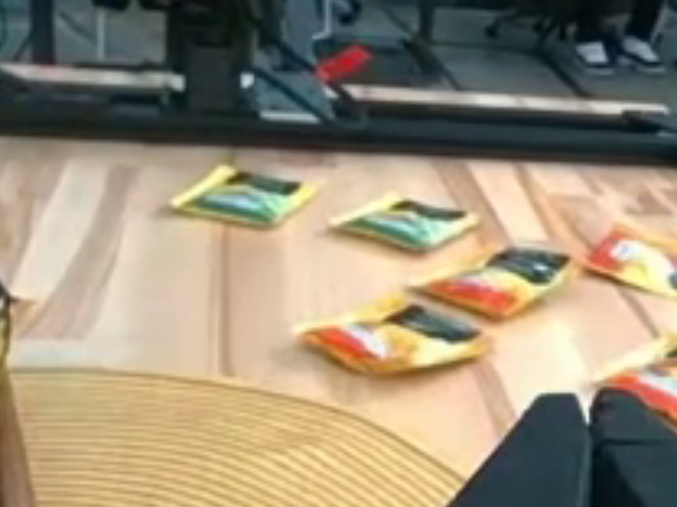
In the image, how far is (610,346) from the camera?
1.652ft

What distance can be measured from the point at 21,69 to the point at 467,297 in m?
0.422

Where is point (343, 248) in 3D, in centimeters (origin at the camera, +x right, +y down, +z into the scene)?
(0.5, -0.2, 59.7)

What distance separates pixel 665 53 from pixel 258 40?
12.886 ft

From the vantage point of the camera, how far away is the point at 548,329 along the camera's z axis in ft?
1.691

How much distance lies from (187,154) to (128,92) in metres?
0.081

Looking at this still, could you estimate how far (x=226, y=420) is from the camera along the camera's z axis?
1.397 feet

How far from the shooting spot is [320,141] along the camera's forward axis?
0.753 meters

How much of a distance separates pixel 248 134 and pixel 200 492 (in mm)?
402

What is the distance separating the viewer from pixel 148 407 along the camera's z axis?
1.415ft

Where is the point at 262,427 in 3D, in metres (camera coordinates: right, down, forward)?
(-0.028, 0.068, 0.421)

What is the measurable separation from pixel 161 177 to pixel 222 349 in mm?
229

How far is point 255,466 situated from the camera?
39.8 centimetres

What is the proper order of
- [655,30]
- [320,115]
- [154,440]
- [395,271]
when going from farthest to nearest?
[655,30], [320,115], [395,271], [154,440]

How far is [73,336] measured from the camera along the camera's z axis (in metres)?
0.484

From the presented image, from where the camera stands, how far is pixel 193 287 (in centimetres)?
53.7

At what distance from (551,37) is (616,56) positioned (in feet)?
0.909

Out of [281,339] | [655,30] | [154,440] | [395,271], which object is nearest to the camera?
[154,440]

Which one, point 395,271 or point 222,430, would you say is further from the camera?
point 395,271

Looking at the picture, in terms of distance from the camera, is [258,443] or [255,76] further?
[255,76]

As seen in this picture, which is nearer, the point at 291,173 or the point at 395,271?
the point at 395,271

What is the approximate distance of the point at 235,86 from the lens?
741 mm

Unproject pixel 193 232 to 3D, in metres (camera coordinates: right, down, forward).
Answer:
(-0.077, -0.011, 0.604)
